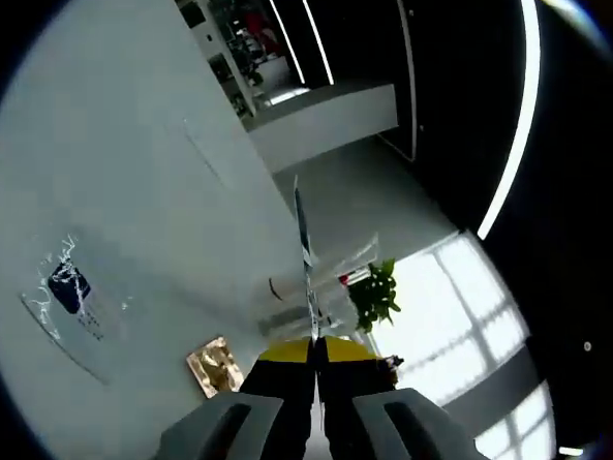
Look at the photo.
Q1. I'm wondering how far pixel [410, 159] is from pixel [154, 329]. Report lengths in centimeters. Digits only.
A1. 352.7

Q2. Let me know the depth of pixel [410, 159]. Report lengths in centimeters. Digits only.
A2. 297.3

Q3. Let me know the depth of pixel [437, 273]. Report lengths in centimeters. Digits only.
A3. 218.6

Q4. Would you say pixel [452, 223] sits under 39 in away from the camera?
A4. No.

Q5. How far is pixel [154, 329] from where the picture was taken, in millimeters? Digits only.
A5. 103

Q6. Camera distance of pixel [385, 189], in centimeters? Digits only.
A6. 296.2

